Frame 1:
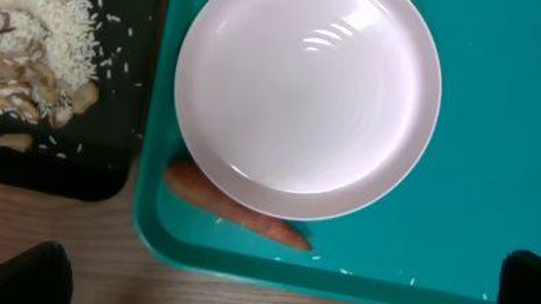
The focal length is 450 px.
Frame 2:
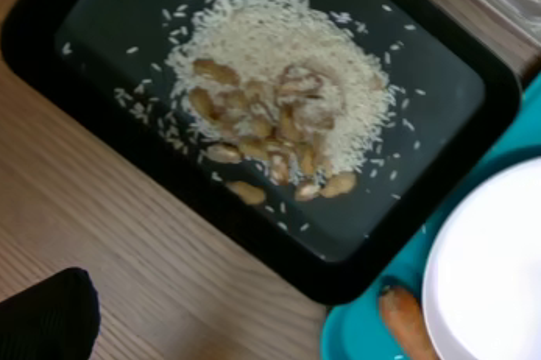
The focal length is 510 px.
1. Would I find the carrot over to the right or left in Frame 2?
Right
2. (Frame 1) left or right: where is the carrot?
Left
